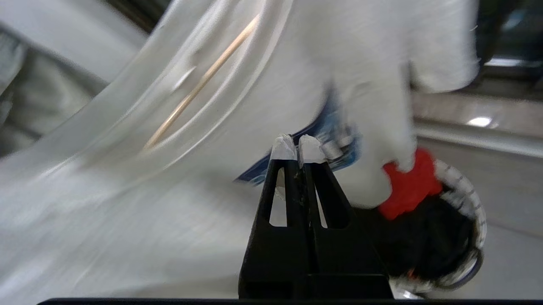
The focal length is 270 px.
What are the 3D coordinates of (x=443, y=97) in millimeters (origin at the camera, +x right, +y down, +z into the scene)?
(517, -172, 833)

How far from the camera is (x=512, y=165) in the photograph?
0.933 metres

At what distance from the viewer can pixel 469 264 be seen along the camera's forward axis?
25.27 inches

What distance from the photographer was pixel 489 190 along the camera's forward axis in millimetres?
940

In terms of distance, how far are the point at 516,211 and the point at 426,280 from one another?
0.463 meters

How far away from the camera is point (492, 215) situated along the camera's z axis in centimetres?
92.0

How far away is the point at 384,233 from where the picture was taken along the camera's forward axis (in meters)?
0.768

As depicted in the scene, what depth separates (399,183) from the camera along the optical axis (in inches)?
29.24

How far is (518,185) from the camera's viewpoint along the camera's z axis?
0.906 metres

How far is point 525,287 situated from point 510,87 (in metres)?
0.612

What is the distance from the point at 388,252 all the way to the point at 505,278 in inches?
17.92

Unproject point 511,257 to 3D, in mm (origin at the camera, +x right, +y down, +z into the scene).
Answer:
(757, 328, 871)

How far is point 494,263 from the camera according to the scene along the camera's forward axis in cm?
88.9

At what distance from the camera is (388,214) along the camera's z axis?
764 mm

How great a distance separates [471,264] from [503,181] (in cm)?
45.9

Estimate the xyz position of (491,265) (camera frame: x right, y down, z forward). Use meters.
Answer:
(0.710, 0.362, 0.890)
